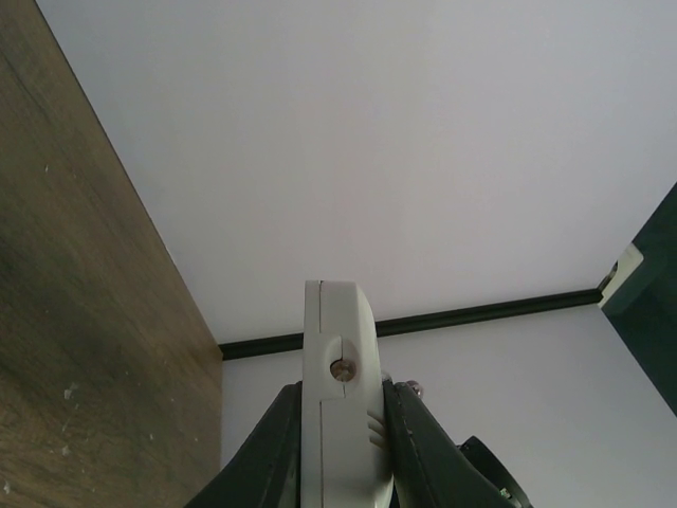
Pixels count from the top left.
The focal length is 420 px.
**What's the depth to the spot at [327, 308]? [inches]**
3.8 inches

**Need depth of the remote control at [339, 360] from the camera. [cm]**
8.8 centimetres

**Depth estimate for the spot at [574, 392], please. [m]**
0.894 metres

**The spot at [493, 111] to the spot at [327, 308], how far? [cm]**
59.9 centimetres

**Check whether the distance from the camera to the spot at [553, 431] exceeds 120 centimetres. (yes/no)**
no

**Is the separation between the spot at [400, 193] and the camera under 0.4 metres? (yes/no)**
no

